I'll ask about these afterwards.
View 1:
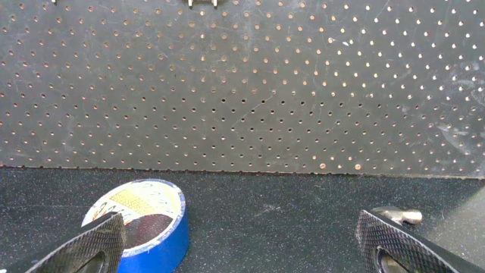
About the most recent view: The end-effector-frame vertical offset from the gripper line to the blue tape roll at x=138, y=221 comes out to 5 inches down.
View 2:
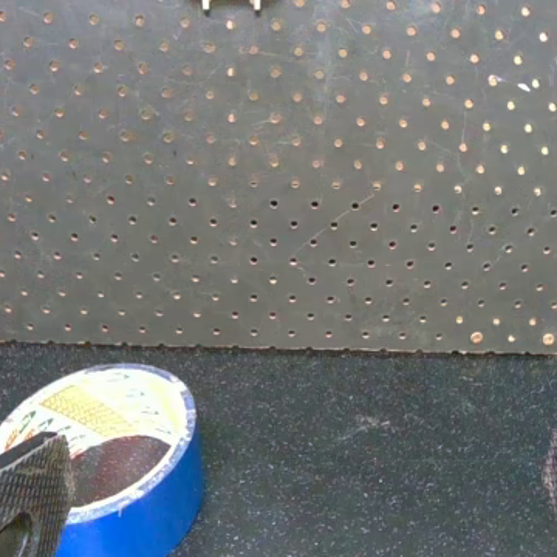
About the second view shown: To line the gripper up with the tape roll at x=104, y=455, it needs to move 5 inches to the left.
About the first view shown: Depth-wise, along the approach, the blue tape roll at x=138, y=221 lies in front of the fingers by 5 inches.
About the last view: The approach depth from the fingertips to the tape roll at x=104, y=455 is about 5 inches.
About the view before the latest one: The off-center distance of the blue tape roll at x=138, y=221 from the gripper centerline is 5 inches to the left.
